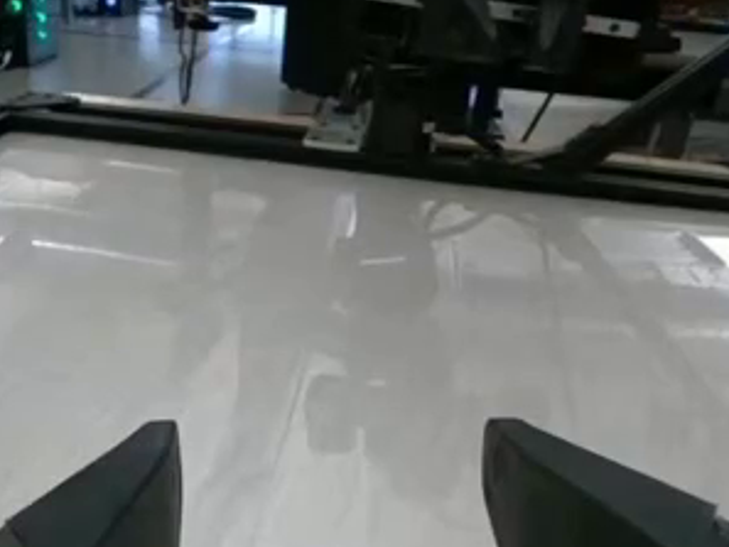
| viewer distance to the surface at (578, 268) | 60.6 centimeters |
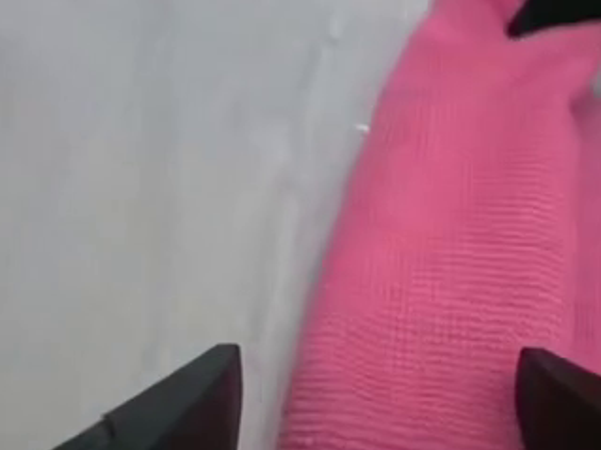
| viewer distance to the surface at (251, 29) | 20.4 centimeters |
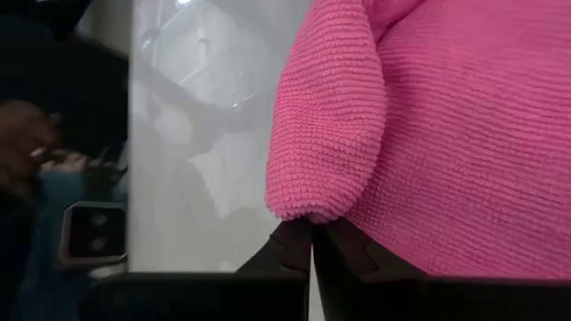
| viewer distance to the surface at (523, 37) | 9.5 centimeters |
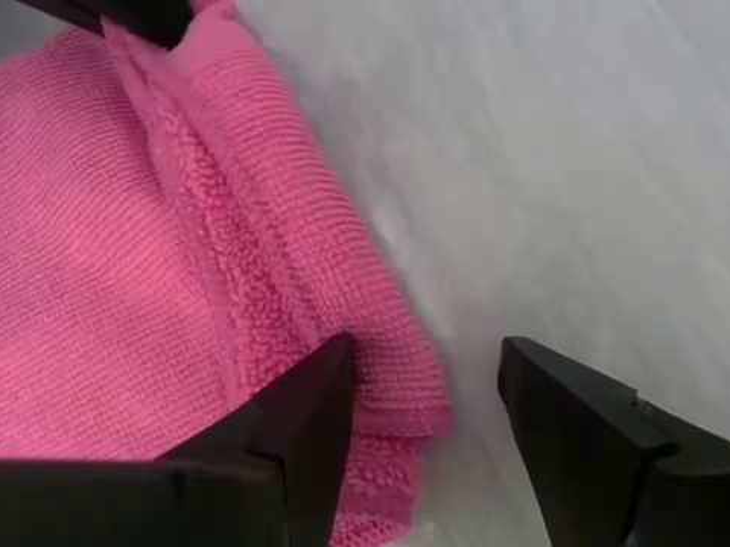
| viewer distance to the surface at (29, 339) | 14.1 centimeters |
